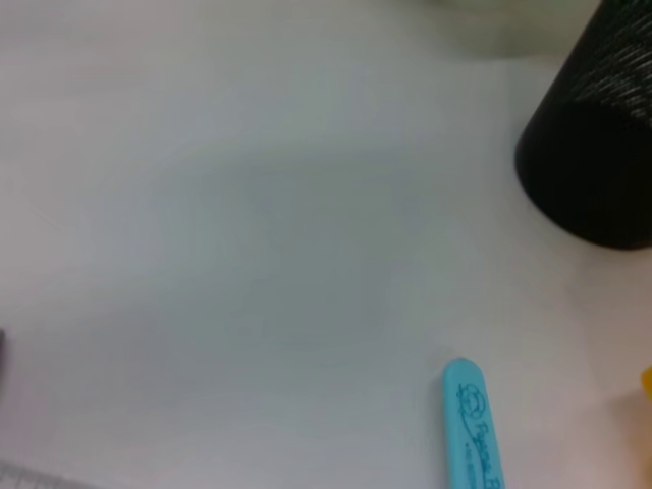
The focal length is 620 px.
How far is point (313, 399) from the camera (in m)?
0.211
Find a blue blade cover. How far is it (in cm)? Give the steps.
Position in the image: (475, 428)
Endpoints: (445, 427), (492, 421)
Span in the image = sqrt((492 - 445)^2 + (427 - 421)^2) = 47 px
Actual span ≈ 1.5 cm
Distance = focal length * actual span / span in the image = 620 * 1.5 / 47 = 19.8 cm
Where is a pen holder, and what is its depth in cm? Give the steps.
Position in the image: (591, 152)
Endpoints: (583, 32), (583, 238)
Span in the image = 238 - 32 = 206 px
Actual span ≈ 8.2 cm
Distance = focal length * actual span / span in the image = 620 * 8.2 / 206 = 24.7 cm
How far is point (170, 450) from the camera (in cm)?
19.7
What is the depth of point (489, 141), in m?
0.287
